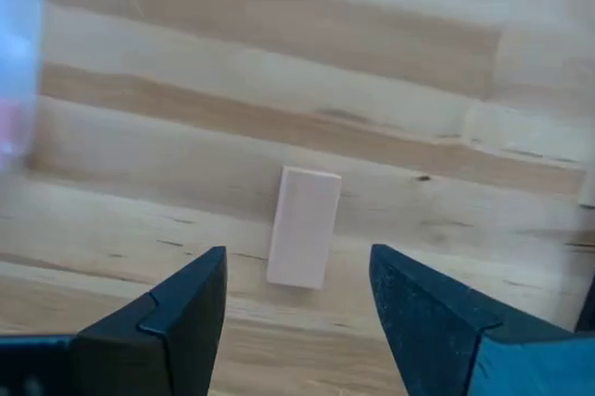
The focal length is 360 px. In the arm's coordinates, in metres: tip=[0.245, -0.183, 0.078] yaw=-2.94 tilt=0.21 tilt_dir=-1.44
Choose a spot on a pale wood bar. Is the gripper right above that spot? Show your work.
Pale wood bar: at (303, 229)
Going straight down, the gripper lands at: (284, 206)
Error right in the picture ≈ 0.011 m
Error up in the picture ≈ -0.013 m
Picture right, in the arm's axes = (cos(yaw), sin(yaw)) = (cos(-2.94), sin(-2.94)) = (-0.980, -0.200)
Picture up, in the arm's axes = (-sin(yaw), cos(yaw)) = (0.200, -0.980)
Move = error right × picture right + error up × picture up = 0.011 × (-0.980, -0.200) + (-0.013) × (0.200, -0.980) = (-0.013, 0.011) m
Target = tip + move = (0.245, -0.183) + (-0.013, 0.011) = (0.232, -0.172) m
Length of the move = √((-0.013)² + 0.011²) = 0.017 m
Lined up (within 0.02 m)? 0.017 < 0.02, so yes
